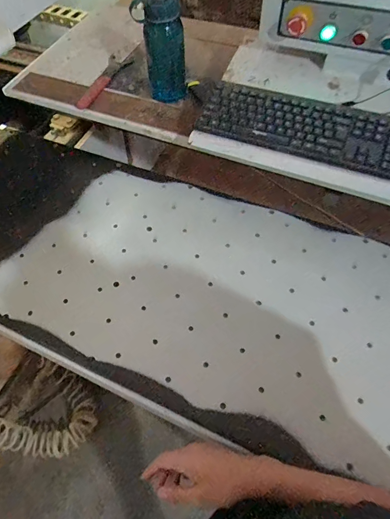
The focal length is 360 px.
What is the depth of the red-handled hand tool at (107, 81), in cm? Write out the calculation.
Edge pixels: (128, 58), (78, 109)
True size across the line of sight ≈ 18.2 cm
Size in pixels = sqrt((128 - 78)^2 + (109 - 58)^2) = 71 px
Depth = focal length * true size / size in pixels = 360 * 18.2 / 71 = 92.3 cm
